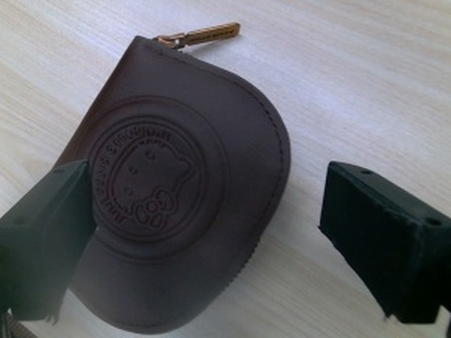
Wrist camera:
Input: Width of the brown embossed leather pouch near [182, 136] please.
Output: I'd put it at 8.4 centimetres.
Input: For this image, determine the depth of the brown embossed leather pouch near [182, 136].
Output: It's about 12.3 centimetres away.
